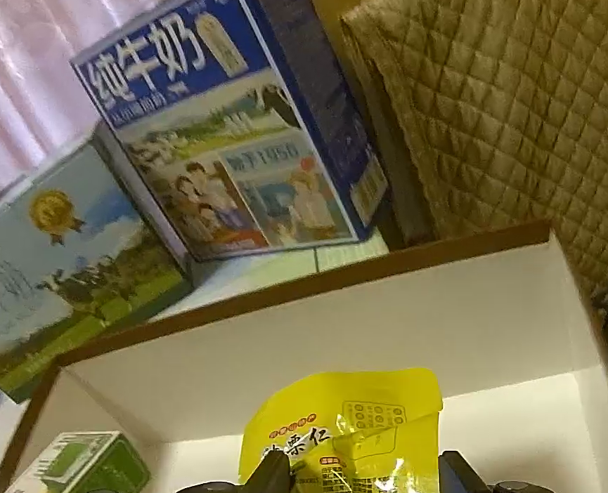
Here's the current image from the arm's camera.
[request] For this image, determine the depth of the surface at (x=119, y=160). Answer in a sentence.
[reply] I'd say 51.6 cm.
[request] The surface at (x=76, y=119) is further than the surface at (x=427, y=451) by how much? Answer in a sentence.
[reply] It's 122.7 cm farther away.
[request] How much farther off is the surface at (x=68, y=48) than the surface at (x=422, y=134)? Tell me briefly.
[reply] Around 72.2 cm, I think.
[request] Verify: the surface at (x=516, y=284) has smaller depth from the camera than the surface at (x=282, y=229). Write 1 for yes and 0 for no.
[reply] 1
